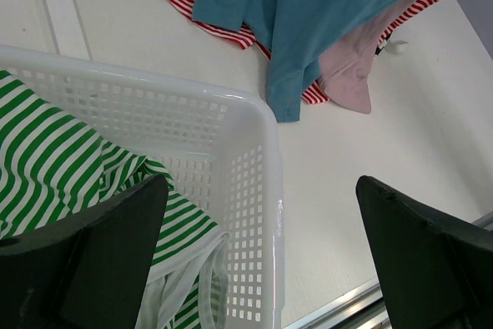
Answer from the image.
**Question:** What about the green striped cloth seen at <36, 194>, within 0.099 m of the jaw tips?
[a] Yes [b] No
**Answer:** [b] No

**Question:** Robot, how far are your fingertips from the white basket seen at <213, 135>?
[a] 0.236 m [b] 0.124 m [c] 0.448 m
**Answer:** [a] 0.236 m

